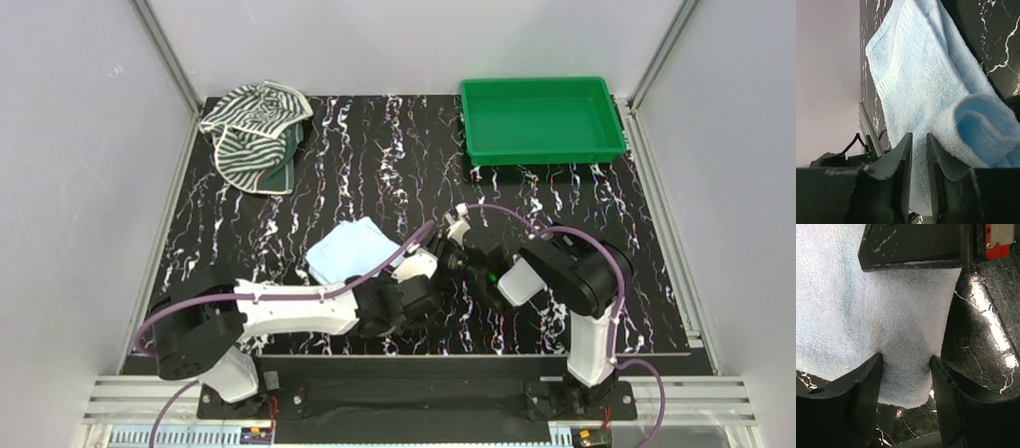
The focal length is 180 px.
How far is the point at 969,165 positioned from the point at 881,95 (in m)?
0.188

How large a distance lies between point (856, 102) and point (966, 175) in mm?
708

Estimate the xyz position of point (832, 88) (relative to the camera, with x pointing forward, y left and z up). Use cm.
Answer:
(65.7, 26.2, 8.2)

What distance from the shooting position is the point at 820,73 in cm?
62.5

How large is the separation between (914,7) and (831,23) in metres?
0.512

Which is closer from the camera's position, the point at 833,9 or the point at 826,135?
the point at 833,9

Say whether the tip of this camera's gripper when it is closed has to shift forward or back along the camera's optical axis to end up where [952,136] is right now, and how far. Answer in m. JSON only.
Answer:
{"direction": "back", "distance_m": 0.052}

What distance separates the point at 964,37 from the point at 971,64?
26 millimetres

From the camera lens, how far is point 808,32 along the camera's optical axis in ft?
1.855

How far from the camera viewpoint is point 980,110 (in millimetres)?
100

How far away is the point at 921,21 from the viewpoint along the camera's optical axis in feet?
0.499

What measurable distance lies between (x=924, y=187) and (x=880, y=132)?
0.271 metres

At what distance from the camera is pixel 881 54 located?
9.92 inches

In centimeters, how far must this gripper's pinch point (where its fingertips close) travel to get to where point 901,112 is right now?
6.9

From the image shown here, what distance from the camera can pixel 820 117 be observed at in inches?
27.01

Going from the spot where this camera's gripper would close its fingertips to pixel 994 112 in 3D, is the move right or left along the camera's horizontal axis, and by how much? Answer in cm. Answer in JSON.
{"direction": "right", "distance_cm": 3.7}

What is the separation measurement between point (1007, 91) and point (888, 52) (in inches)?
6.77

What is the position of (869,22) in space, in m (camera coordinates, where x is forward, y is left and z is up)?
(0.434, 0.088, 0.209)

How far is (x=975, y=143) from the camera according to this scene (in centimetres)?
10.0

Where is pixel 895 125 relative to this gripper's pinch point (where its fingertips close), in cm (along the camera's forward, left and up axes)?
(8.5, 2.5, 0.4)

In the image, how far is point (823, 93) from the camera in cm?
65.3

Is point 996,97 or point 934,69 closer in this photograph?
point 996,97

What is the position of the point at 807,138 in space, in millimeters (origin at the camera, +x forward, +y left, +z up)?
(702, 374, -100)

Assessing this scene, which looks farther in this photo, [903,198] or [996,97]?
[996,97]

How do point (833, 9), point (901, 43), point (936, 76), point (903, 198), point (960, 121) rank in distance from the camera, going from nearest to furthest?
point (903, 198) → point (960, 121) → point (936, 76) → point (901, 43) → point (833, 9)

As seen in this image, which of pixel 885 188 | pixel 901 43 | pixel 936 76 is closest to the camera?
pixel 885 188

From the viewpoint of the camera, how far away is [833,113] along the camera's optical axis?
697 millimetres
